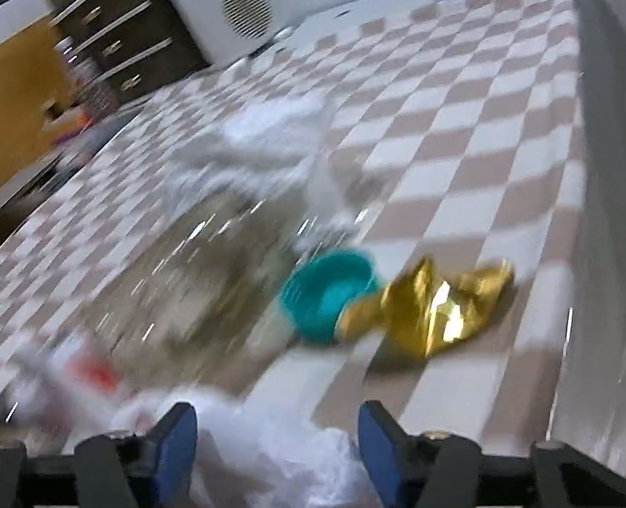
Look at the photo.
What depth would a depth sensor at the camera report for pixel (x=520, y=31) in millimeters? -> 454
Pixel (x=224, y=307) is how far from pixel (x=430, y=132) in millimeters? -> 198
Compare the depth of pixel (x=430, y=132) and pixel (x=144, y=116). Which is farther? -> pixel (x=144, y=116)
What's the range from the camera to pixel (x=135, y=11) in millimeters? -> 934
How much distance separates the camera from pixel (x=543, y=274) in millimeters? -> 201
